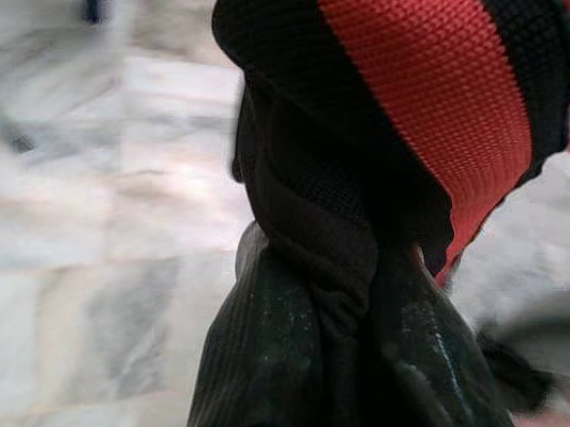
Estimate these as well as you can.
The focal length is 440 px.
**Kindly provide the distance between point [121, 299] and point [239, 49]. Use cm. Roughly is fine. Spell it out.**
Eighty-four centimetres.

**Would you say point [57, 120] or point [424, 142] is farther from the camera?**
Point [57, 120].

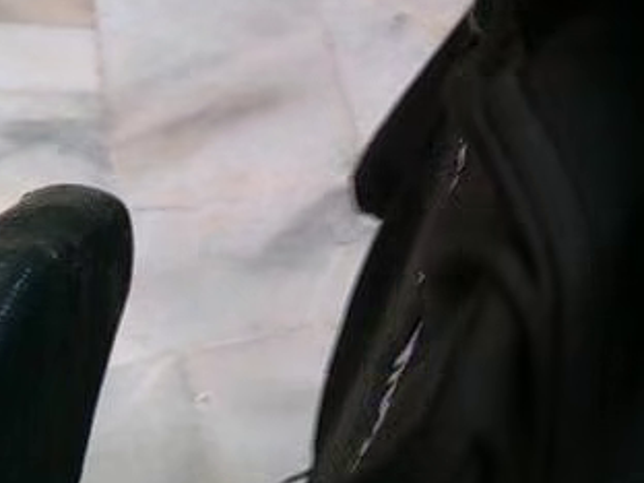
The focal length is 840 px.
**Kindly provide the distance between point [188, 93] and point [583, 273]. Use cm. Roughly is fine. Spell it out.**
One hundred four centimetres.

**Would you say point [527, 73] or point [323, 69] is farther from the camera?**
Point [323, 69].

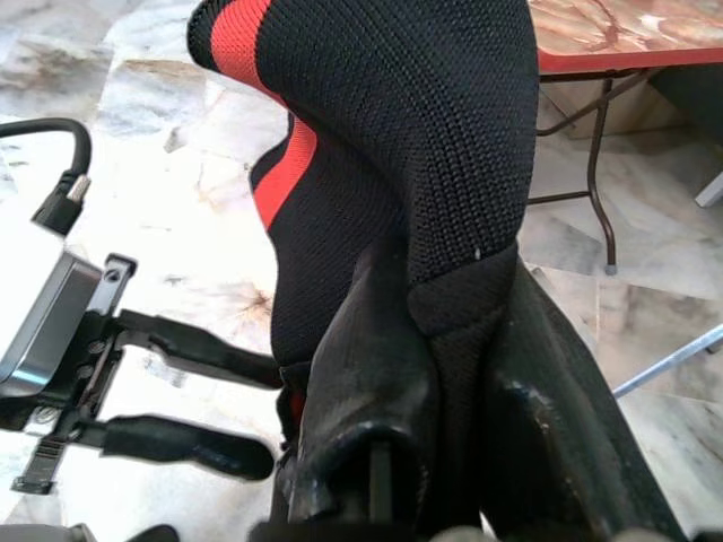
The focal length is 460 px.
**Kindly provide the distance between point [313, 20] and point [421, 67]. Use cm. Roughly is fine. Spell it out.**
Two centimetres.

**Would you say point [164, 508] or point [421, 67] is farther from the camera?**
Point [164, 508].

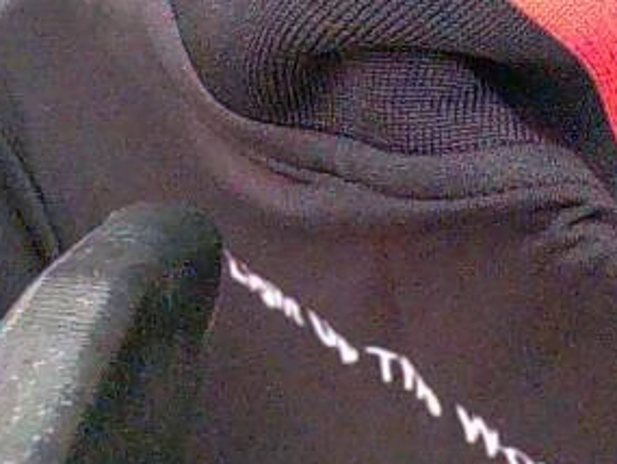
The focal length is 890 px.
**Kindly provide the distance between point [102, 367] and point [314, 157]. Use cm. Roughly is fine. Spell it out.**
Six centimetres.

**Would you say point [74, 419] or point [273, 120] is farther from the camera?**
Point [273, 120].

